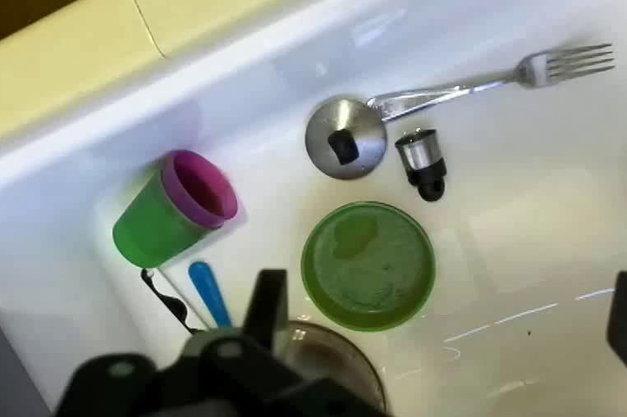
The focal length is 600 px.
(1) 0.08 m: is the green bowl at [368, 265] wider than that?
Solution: yes
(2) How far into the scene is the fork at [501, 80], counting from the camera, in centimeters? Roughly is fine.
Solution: Roughly 53 cm from the viewpoint.
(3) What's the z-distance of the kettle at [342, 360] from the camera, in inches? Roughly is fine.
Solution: Approximately 22 in.
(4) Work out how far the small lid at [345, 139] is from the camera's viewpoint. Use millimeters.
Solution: The depth is 540 mm.
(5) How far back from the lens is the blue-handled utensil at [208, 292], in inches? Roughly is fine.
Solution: About 24 in.
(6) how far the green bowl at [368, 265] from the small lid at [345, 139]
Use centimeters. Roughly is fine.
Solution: approx 12 cm
